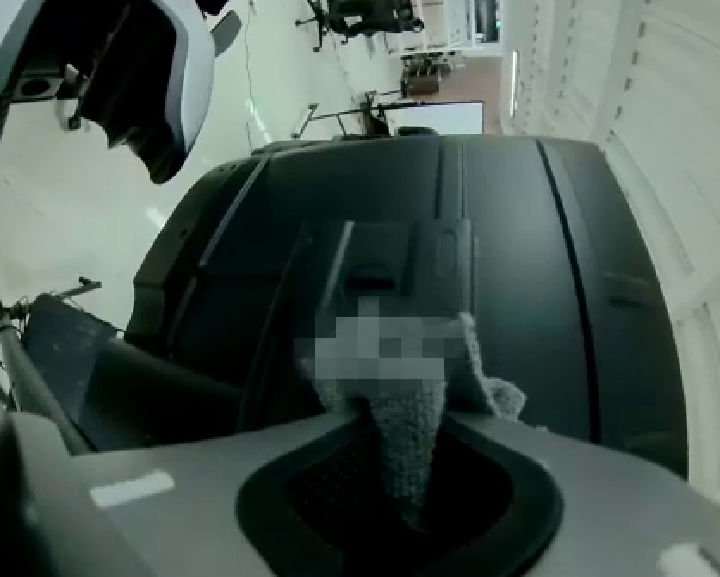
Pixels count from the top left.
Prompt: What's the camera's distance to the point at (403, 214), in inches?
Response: 11.1 inches.

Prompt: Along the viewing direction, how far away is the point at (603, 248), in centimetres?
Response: 19.9 centimetres.

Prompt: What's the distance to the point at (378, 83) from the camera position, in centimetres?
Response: 385.3 centimetres.

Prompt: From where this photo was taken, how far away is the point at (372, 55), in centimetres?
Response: 352.6 centimetres.

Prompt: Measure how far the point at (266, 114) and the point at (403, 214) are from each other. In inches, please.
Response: 89.5 inches.

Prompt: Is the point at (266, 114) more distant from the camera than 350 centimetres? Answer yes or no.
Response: No.

